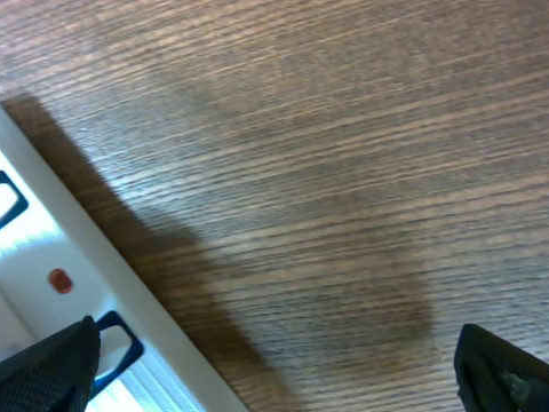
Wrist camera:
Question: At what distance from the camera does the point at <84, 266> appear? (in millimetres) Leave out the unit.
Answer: 104

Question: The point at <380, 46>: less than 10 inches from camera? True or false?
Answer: True

